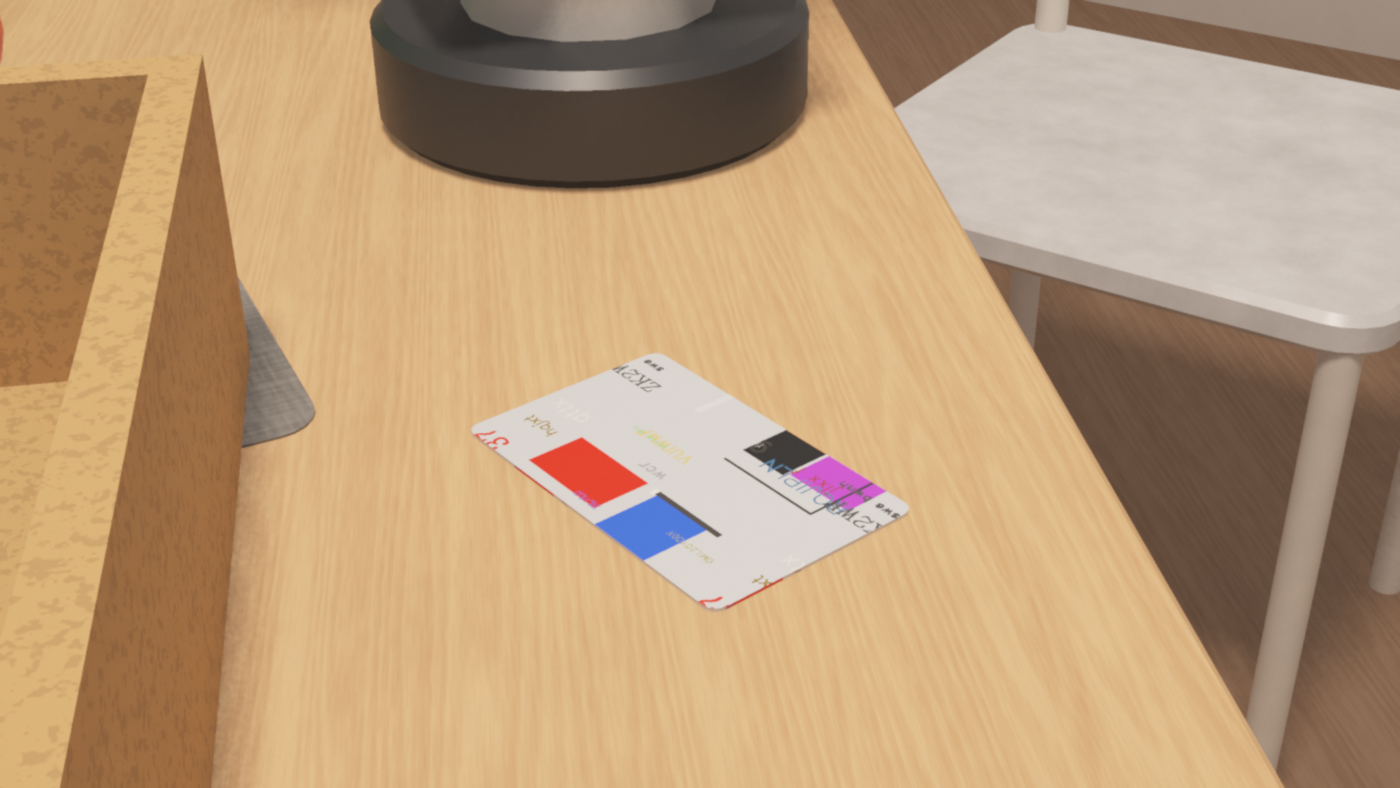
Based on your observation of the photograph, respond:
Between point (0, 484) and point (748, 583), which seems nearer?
point (748, 583)

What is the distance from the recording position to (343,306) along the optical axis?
44.6cm

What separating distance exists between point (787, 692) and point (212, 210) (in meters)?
0.161

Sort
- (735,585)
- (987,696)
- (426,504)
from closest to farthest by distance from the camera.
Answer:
(987,696), (735,585), (426,504)

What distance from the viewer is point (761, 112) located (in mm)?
515

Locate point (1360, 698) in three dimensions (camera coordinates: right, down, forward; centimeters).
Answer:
(55.8, 25.7, 150.1)

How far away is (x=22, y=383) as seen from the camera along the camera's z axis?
0.406 meters

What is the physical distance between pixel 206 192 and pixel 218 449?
2.24 inches

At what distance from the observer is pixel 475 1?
1.704 ft

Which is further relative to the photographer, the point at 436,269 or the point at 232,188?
the point at 232,188

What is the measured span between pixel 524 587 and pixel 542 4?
0.714 ft

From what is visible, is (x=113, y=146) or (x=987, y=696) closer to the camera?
(x=987, y=696)

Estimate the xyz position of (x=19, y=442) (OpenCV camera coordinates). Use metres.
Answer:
(-0.148, 0.011, 0.385)

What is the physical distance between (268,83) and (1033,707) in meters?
0.365

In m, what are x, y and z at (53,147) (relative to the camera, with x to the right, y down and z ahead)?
(-0.138, -0.053, 0.379)

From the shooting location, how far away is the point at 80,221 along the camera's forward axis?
38.9cm

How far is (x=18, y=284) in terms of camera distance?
39.4cm

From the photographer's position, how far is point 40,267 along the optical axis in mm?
392

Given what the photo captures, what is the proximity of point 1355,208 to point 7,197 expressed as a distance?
1069 millimetres

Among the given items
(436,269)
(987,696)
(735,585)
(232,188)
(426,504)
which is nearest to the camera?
(987,696)

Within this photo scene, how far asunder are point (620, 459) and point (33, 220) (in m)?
0.138

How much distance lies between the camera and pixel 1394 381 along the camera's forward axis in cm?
194.8

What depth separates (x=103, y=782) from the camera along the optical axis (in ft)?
0.701
